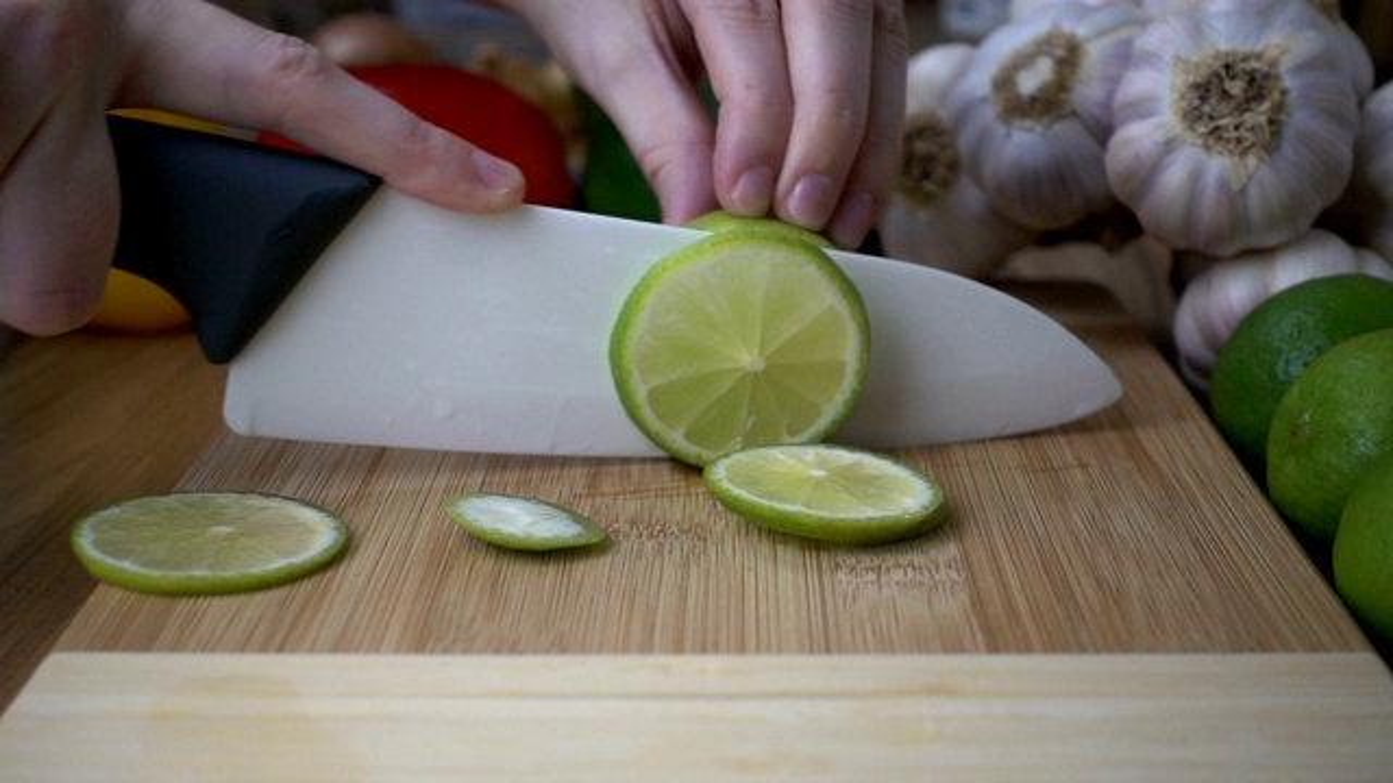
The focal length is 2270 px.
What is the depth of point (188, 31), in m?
0.414
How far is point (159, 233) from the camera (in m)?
0.424
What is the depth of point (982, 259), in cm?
54.4
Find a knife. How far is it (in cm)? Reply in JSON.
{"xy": [512, 309], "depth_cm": 43.6}
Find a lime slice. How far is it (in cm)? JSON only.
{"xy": [207, 542], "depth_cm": 40.3}
